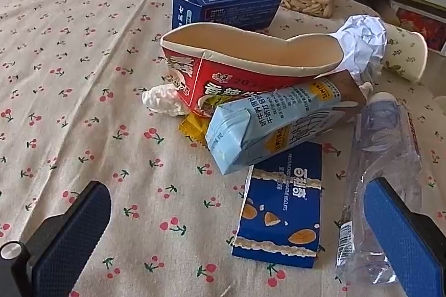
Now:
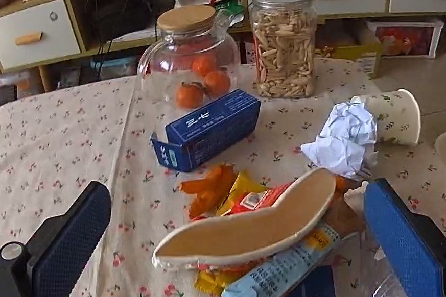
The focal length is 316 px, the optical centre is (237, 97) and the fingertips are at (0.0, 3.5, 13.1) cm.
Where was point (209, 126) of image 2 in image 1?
out of view
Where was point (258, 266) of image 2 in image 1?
[257, 93]
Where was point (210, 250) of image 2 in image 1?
[218, 47]
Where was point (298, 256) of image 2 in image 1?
[298, 96]
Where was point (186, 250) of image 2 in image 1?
[193, 40]
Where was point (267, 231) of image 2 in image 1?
[277, 55]
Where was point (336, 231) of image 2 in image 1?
[338, 90]
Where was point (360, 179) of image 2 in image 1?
[362, 80]
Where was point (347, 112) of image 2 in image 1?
[362, 22]
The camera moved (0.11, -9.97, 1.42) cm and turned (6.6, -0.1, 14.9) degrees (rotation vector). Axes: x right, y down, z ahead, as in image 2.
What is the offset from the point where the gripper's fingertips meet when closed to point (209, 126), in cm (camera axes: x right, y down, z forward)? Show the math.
Same point in image 1: out of view, so can't triangulate
Estimated depth ~ 35.0 cm
Right of the camera = (x - centre x) * depth / focal length = (209 - 237) * 35.0 / 316 = -3.1 cm
Down from the camera = (y - centre y) * depth / focal length = (126 - 97) * 35.0 / 316 = 3.2 cm
From the fingertips = (right, down, depth) - fingertips = (-3.1, 3.2, 35.0) - (0.0, 3.5, 13.1) = (-3.1, -0.3, 21.9) cm
If I closed now, would that point be between the fingertips? no
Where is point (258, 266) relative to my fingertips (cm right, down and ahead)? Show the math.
Same point in image 1: (257, 93)
Lens distortion: too large to triangulate
Estimated depth ~ 19.8 cm
Right of the camera ~ 1.5 cm
Down from the camera ~ 11.9 cm
From the fingertips = (right, down, depth) - fingertips = (1.5, 11.9, 19.8) - (0.0, 3.5, 13.1) = (1.5, 8.4, 6.7) cm
If I closed now, would that point be between the fingertips? no
